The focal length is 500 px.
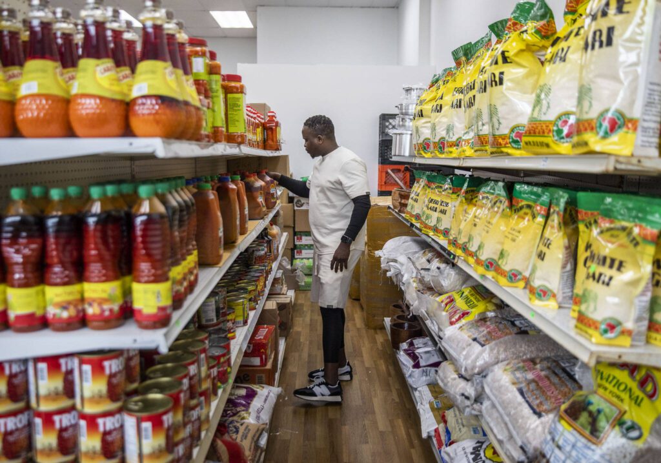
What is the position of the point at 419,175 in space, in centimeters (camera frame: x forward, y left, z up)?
(362, -65, 40)

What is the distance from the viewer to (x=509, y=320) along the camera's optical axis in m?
2.15

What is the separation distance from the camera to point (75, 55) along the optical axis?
128cm

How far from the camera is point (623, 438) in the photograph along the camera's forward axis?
1.25 metres

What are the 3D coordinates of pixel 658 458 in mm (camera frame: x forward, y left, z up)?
(1244, -817, -565)

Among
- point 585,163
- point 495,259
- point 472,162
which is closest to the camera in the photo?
point 585,163

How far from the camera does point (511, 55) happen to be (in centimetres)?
175

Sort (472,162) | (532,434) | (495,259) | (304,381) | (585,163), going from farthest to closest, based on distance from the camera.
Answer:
(304,381)
(472,162)
(495,259)
(532,434)
(585,163)

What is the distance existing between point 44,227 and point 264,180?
271 cm

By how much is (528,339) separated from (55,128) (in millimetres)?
1766

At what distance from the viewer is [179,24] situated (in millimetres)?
1572

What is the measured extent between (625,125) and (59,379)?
1.45 m

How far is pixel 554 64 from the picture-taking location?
4.87ft

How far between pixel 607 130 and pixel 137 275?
115 centimetres

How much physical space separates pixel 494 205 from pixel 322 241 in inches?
62.4

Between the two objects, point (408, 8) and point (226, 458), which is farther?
point (408, 8)

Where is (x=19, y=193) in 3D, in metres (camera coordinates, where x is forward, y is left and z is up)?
(1.17, 0.73, 0.09)

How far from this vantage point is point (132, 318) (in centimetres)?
126

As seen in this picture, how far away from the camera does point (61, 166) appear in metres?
1.63

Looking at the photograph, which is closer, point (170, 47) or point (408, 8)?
point (170, 47)

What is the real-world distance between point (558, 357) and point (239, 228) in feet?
5.06

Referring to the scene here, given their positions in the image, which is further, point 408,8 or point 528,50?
point 408,8

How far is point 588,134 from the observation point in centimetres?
120
